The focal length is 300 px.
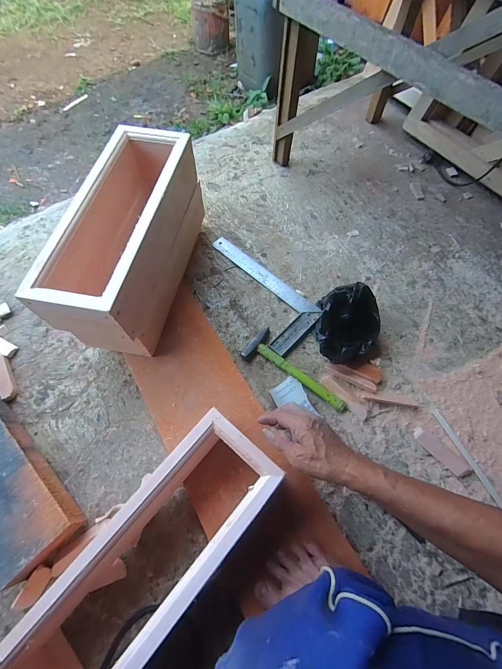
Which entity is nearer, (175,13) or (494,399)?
(494,399)

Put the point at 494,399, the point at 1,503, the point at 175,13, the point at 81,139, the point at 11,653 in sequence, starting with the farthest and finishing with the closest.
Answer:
the point at 175,13, the point at 81,139, the point at 494,399, the point at 1,503, the point at 11,653

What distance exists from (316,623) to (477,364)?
672 mm

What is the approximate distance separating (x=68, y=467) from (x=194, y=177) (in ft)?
2.18

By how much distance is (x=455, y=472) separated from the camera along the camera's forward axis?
56.6 cm

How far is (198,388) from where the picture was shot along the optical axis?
2.001 feet

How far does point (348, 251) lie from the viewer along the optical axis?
0.80 metres

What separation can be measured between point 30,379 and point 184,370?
0.34 meters

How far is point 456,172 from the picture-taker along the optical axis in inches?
35.96

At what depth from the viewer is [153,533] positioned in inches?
20.89

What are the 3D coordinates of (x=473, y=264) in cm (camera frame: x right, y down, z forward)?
(58.0, -18.3, 78.4)

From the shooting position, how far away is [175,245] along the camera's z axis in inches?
25.33

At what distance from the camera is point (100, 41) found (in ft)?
5.18

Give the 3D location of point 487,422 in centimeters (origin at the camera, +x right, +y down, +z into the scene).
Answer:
(47.6, 17.7, 60.6)

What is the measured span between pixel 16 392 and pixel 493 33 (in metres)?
1.01

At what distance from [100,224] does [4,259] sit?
411mm

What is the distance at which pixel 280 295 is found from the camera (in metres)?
0.73

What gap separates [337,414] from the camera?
2.021 feet

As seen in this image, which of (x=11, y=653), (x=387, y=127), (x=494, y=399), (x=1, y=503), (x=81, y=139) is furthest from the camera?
(x=81, y=139)

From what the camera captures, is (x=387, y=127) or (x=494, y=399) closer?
(x=494, y=399)

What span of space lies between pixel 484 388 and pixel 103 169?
88.4cm

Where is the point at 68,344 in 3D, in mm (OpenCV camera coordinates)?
(-414, 23, 683)

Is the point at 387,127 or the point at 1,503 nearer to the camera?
the point at 1,503
